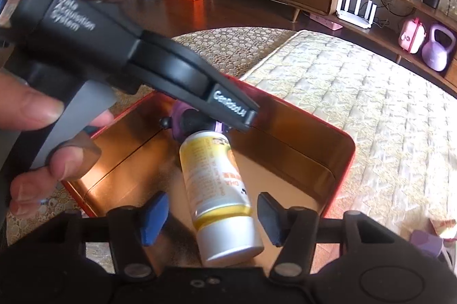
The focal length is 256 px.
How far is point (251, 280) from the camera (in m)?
0.053
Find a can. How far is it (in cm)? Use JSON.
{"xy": [219, 194], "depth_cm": 17.8}
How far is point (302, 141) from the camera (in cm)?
24.4
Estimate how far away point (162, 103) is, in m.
0.254
